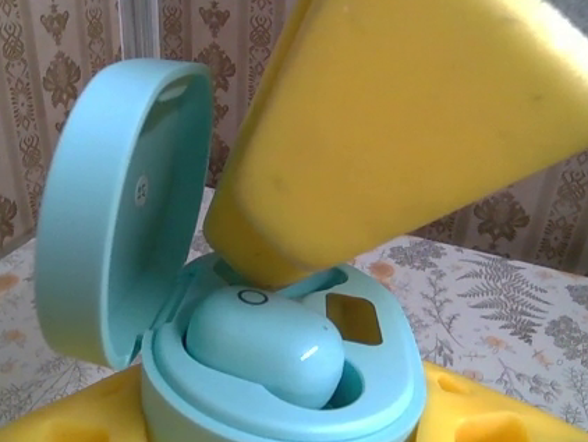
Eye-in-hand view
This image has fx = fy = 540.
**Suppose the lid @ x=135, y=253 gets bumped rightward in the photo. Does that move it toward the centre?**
yes

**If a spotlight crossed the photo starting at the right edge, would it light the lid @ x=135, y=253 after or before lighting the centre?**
after

